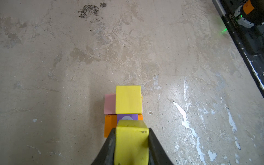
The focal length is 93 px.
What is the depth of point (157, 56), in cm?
22.3
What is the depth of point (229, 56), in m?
0.23
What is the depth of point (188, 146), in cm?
17.2
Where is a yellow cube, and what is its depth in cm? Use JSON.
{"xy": [129, 99], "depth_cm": 10.4}
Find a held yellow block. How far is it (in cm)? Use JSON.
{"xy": [131, 144], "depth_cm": 8.0}
